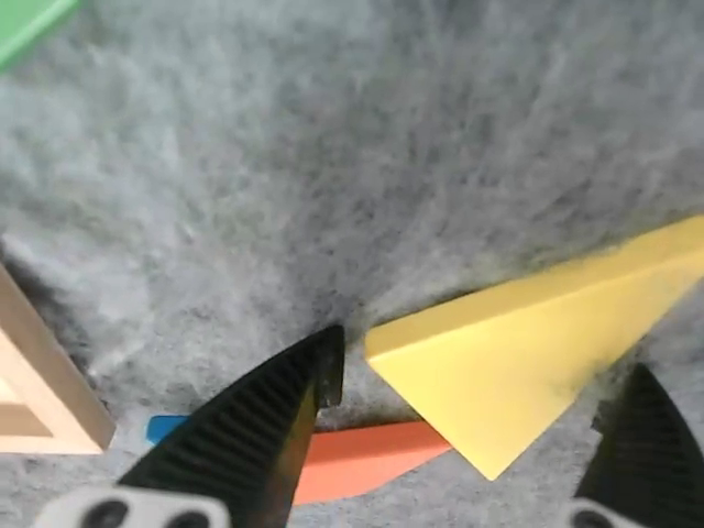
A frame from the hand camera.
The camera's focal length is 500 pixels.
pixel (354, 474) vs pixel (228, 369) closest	pixel (228, 369)
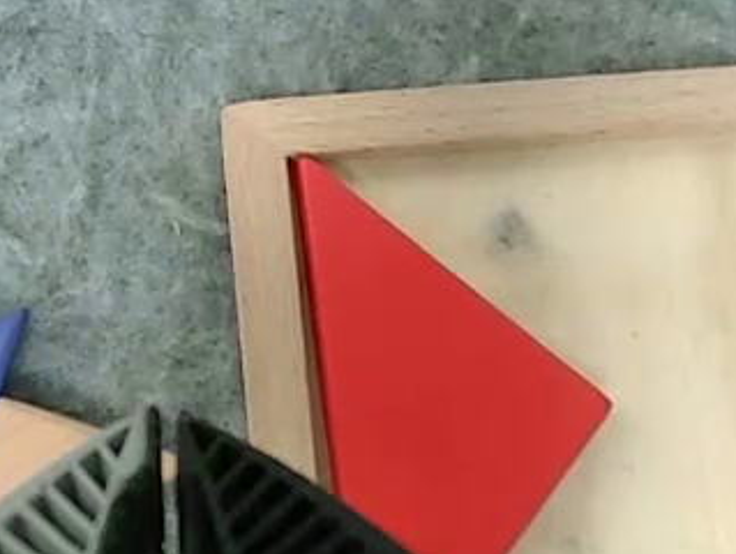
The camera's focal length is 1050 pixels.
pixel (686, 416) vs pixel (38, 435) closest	pixel (38, 435)
